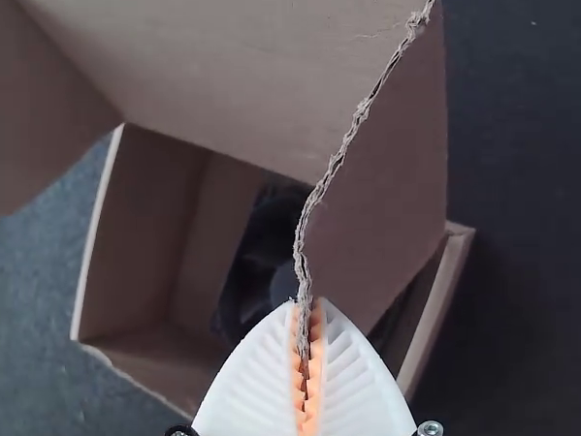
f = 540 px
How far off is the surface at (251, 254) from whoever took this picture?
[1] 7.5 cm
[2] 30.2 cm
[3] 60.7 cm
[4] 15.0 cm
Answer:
[2]
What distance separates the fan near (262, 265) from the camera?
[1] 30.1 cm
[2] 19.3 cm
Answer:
[1]
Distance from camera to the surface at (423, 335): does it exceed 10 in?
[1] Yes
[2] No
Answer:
[2]
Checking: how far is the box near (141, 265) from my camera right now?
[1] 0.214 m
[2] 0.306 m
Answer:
[2]
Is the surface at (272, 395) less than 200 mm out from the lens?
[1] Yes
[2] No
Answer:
[1]
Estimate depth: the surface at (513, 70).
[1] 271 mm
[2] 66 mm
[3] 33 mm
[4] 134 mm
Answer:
[1]
